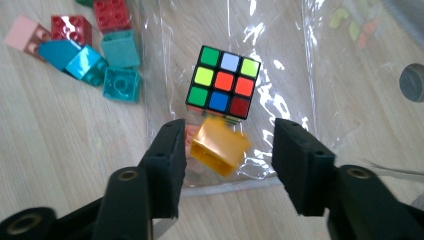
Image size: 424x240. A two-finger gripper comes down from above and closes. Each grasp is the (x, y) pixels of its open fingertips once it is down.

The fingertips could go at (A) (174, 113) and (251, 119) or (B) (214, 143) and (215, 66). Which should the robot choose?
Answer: A

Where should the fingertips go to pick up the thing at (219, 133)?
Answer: [[173, 107], [251, 120]]

